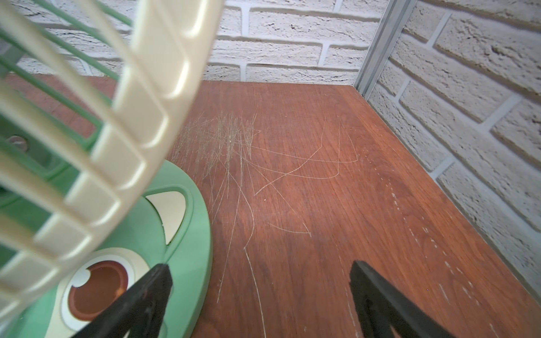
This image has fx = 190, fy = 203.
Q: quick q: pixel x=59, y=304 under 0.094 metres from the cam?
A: No
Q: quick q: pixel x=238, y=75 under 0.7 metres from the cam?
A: Yes
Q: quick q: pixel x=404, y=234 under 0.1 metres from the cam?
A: No
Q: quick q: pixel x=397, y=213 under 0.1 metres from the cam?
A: No
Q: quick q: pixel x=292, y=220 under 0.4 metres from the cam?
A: Yes
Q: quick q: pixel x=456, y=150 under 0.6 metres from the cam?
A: Yes
